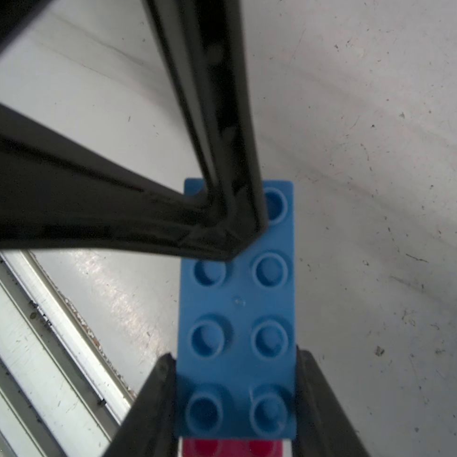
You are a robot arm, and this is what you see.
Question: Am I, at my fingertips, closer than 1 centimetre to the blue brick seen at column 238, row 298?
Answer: no

